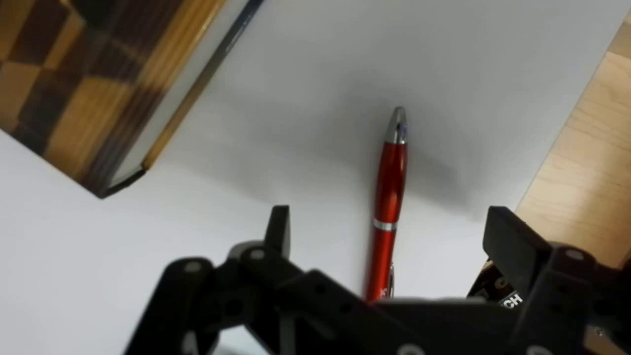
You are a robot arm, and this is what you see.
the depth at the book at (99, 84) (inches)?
5.2
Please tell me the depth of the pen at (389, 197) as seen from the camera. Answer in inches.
6.6
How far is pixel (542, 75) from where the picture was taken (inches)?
6.1
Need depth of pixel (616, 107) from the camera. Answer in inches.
11.9
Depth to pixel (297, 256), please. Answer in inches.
7.6
